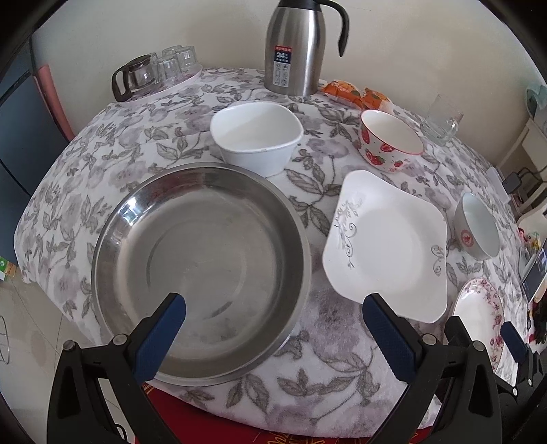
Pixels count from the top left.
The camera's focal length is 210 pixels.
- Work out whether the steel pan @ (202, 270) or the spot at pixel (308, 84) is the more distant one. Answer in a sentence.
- As for the steel pan @ (202, 270) and the spot at pixel (308, 84), the farther away is the spot at pixel (308, 84).
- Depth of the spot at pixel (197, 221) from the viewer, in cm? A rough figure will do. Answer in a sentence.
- From the lens, the spot at pixel (197, 221) is about 24 centimeters away.
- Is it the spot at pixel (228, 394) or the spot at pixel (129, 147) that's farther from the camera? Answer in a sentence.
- Between the spot at pixel (228, 394) and the spot at pixel (129, 147), the greater distance from the camera belongs to the spot at pixel (129, 147).
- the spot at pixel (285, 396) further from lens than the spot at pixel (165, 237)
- No.
